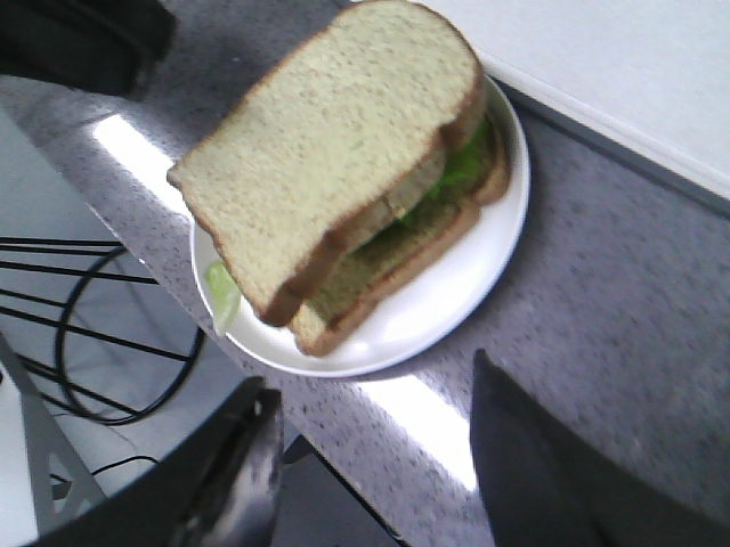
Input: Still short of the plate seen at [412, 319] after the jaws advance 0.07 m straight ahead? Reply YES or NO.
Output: YES.
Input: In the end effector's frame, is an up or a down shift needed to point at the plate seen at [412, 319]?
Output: Down.
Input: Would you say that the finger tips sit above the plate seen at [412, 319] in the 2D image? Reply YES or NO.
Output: NO.
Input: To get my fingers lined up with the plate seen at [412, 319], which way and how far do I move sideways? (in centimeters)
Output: Right: 2.0 cm.
